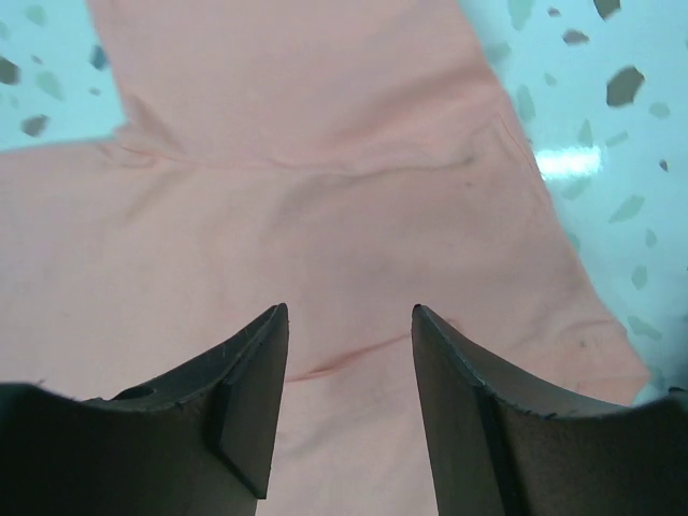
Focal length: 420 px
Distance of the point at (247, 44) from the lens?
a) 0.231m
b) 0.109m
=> a)
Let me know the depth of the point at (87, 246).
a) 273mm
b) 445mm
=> a)
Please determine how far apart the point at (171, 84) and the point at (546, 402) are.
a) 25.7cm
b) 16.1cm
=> a)
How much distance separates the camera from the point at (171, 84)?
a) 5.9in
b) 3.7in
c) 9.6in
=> c)
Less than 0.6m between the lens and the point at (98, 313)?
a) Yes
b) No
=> a)
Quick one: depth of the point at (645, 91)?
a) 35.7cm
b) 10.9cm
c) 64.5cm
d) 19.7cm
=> d)
